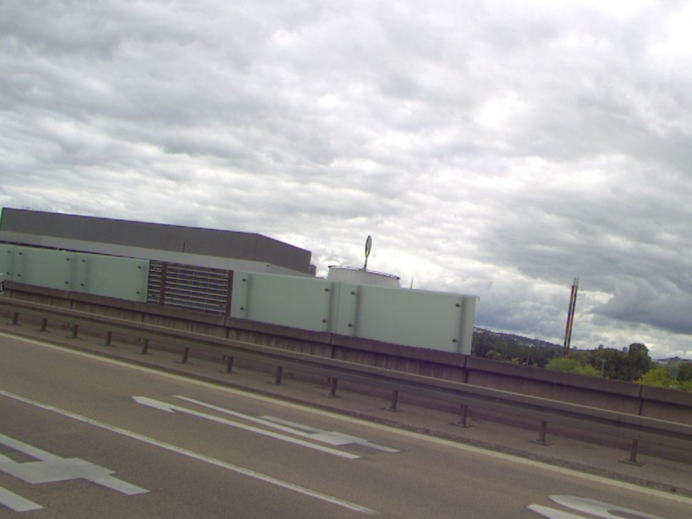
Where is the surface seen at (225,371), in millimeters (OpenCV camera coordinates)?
(-2370, 2166, 13574)

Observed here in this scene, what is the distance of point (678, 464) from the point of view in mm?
8696

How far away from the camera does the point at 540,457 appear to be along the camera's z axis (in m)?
8.30

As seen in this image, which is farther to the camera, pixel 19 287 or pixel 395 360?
pixel 19 287

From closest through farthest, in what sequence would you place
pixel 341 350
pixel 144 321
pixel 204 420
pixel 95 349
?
pixel 204 420
pixel 341 350
pixel 95 349
pixel 144 321

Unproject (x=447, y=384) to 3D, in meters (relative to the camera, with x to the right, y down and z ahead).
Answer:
(1.55, 1.83, 9.92)

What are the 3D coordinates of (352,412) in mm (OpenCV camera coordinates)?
(105, 2290, 10302)

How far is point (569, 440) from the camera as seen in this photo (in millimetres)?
9685

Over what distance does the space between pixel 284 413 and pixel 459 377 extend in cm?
324

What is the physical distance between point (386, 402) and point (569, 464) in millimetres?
4261

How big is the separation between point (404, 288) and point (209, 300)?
5.31 meters

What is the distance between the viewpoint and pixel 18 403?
8239mm

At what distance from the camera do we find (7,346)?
1413 centimetres

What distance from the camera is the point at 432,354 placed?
38.0ft

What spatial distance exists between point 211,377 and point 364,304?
307 centimetres

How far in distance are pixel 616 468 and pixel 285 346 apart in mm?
7646

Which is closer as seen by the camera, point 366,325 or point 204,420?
point 204,420

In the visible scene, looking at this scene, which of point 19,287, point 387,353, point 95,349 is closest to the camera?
point 387,353

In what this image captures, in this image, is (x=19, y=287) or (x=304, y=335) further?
(x=19, y=287)

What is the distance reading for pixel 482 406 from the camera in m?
9.48

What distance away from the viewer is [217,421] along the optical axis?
334 inches

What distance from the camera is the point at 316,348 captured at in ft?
43.9

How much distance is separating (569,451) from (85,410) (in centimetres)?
617
